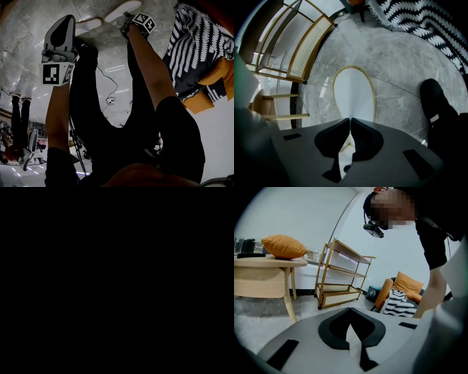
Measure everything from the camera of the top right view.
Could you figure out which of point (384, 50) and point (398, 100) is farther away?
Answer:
point (384, 50)
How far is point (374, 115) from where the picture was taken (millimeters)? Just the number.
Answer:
172
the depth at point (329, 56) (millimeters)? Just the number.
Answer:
313
